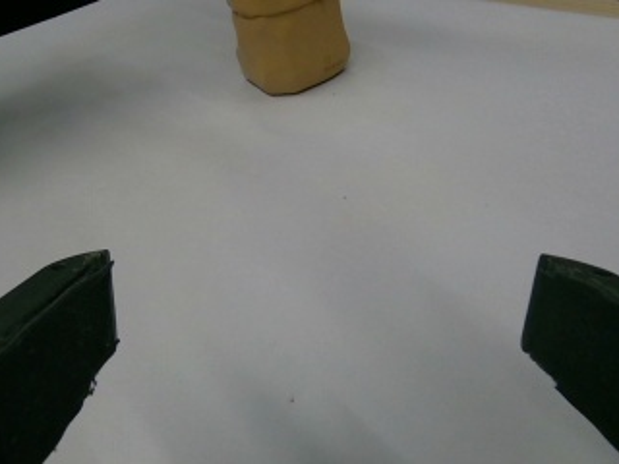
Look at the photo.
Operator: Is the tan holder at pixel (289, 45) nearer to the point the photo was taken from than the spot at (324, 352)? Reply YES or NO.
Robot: NO
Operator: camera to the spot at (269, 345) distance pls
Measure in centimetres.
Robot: 17.1 cm
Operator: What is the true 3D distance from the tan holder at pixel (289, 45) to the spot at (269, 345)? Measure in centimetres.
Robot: 20.7 cm
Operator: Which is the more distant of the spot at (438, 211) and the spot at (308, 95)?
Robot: the spot at (308, 95)
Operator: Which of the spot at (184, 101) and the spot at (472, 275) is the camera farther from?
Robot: the spot at (184, 101)
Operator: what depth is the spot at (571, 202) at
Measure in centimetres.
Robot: 20.6 cm
